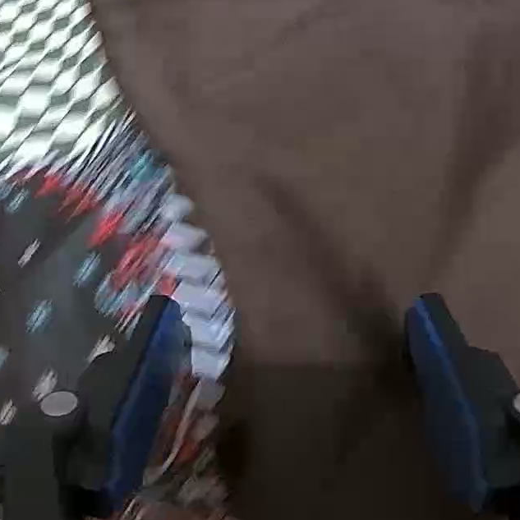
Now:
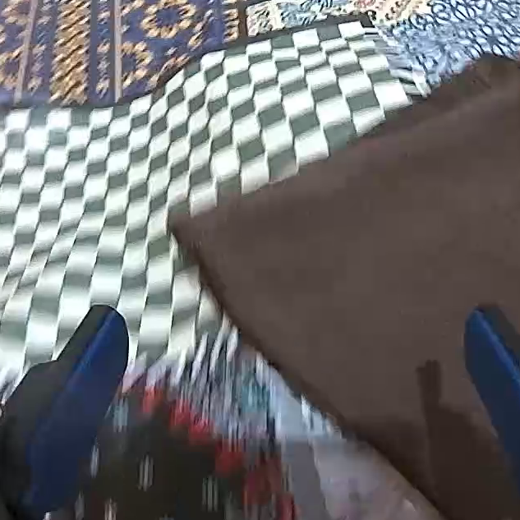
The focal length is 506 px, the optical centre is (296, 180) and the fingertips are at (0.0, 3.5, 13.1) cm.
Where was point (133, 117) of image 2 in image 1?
out of view
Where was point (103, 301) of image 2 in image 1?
[31, 118]
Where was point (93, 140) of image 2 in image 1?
out of view
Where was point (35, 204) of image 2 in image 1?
out of view
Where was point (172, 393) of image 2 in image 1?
[71, 176]
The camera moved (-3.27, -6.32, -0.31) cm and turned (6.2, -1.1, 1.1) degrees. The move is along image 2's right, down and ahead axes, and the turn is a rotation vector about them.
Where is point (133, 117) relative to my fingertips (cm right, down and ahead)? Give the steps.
In image 1: out of view, so can't triangulate
Depth ≈ 31.8 cm
Right of the camera ≈ -10.7 cm
Down from the camera ≈ -4.1 cm
Offset = (right, down, depth) - fingertips = (-10.7, -4.1, 31.8) - (0.0, 3.5, 13.1) = (-10.7, -7.6, 18.7) cm
Would closing now pinch that exact spot? no
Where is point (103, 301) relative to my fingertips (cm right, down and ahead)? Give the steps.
In image 1: (31, 118)
Lens distortion: too large to triangulate
Depth ≈ 22.8 cm
Right of the camera ≈ -9.3 cm
Down from the camera ≈ 5.9 cm
Offset = (right, down, depth) - fingertips = (-9.3, 5.9, 22.8) - (0.0, 3.5, 13.1) = (-9.3, 2.4, 9.7) cm
Would closing now pinch that exact spot? no
